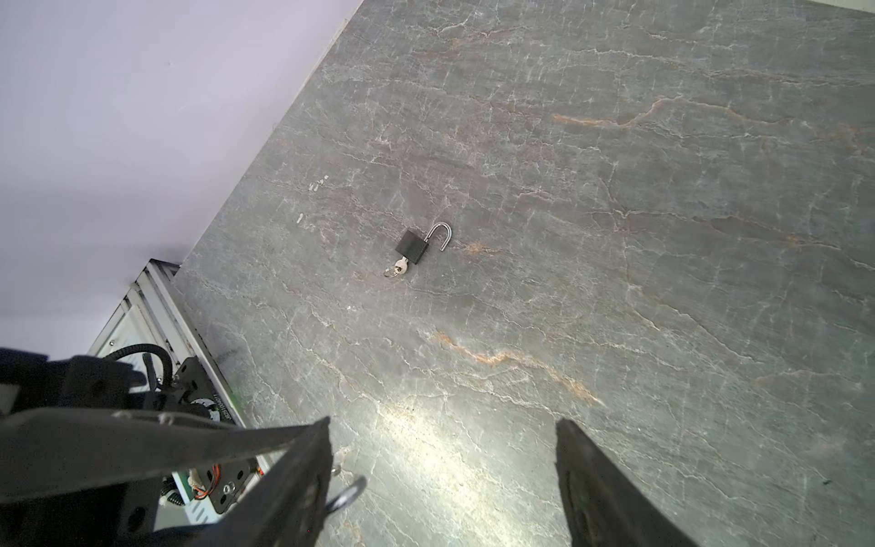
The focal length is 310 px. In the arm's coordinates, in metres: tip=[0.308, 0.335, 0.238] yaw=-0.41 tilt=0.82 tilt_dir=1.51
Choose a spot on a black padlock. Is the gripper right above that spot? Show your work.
Black padlock: pixel (411, 246)
Where the gripper would land: (518, 385)
Gap right in the picture ≈ -0.114 m
Gap up in the picture ≈ 0.144 m
Picture right, in the arm's axes = (cos(yaw), sin(yaw)) = (cos(-0.41), sin(-0.41)) = (0.917, -0.399)
Picture up, in the arm's axes = (-sin(yaw), cos(yaw)) = (0.399, 0.917)
Move = gap right × picture right + gap up × picture up = -0.114 × (0.917, -0.399) + 0.144 × (0.399, 0.917) = (-0.047, 0.178) m
Target = tip + move = (0.308, 0.335) + (-0.047, 0.178) = (0.261, 0.513) m
Length of the move = √((-0.047)² + 0.178²) = 0.184 m
Lined up (within 0.02 m)? 0.184 ≥ 0.02, so no
